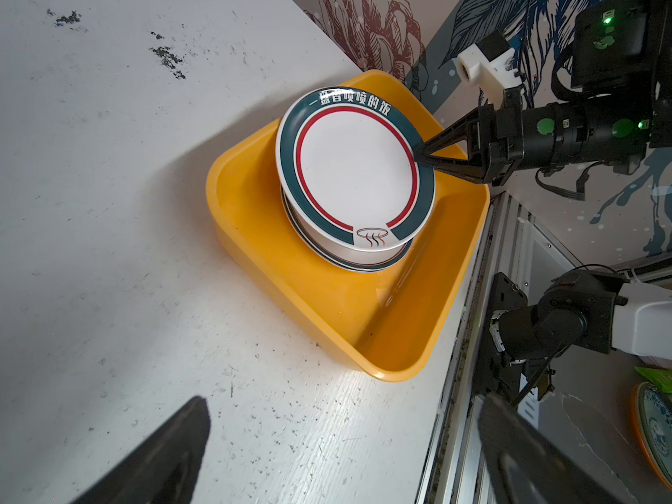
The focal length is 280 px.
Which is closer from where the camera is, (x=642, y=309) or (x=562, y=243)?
(x=642, y=309)

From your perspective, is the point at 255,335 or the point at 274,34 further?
the point at 274,34

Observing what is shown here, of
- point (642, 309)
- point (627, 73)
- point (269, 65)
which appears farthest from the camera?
point (269, 65)

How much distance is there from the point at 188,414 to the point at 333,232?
20.4cm

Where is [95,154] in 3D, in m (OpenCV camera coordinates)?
(-0.220, -0.084, 0.264)

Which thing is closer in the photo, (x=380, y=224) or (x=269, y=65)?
(x=380, y=224)

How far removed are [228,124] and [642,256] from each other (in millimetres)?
784

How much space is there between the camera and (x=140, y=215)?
0.861 ft

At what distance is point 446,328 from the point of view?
0.382m

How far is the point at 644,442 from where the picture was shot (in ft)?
1.443

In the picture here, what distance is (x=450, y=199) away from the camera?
444 mm

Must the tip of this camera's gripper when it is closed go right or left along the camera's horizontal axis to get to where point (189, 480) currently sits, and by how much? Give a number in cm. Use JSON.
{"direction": "left", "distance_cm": 4.5}

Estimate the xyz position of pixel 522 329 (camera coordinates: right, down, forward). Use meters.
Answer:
(0.242, 0.093, 0.363)

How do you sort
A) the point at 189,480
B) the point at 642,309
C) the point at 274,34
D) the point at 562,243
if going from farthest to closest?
the point at 562,243 → the point at 274,34 → the point at 642,309 → the point at 189,480

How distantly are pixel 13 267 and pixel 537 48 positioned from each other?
65.2cm

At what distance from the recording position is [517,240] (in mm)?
538

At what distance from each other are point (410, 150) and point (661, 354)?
1.014 ft

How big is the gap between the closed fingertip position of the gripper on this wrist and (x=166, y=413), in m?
0.194

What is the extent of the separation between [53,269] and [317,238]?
20.6cm

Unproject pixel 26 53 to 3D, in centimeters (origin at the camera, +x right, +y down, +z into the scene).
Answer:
(-28.9, -17.3, 26.9)

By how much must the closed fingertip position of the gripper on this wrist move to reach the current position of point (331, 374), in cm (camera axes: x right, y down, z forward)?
(-0.6, 6.6, 19.4)

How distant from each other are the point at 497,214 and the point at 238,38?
1.746 feet

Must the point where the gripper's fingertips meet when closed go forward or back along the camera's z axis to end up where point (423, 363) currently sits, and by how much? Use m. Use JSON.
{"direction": "forward", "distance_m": 0.151}

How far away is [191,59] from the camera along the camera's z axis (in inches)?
13.80

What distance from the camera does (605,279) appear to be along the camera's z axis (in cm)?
31.2

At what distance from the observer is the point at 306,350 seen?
0.938 ft

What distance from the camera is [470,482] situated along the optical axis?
0.313 meters
